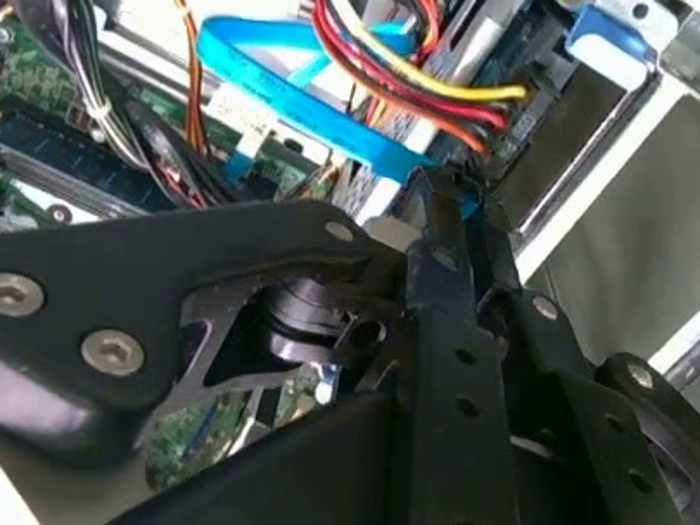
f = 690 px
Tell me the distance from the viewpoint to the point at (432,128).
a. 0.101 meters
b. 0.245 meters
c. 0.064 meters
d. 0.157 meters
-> d
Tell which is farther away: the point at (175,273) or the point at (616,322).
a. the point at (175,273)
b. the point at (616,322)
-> b
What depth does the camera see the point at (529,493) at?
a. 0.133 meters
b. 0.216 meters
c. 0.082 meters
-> c
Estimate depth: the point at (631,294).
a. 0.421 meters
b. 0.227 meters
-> b
